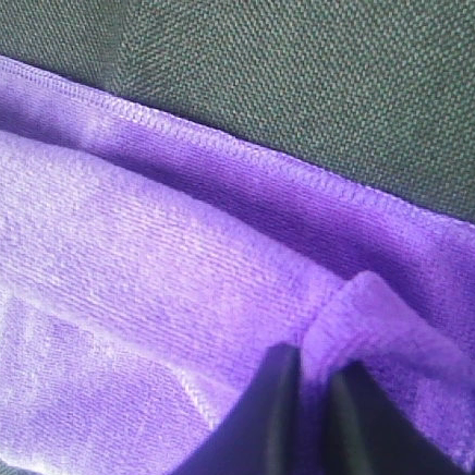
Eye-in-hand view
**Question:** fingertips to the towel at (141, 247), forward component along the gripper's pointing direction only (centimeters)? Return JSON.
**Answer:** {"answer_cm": 3.8}

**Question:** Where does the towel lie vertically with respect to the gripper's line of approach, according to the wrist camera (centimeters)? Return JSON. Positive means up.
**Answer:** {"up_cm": 1.8}

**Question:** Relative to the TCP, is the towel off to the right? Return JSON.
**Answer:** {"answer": false}

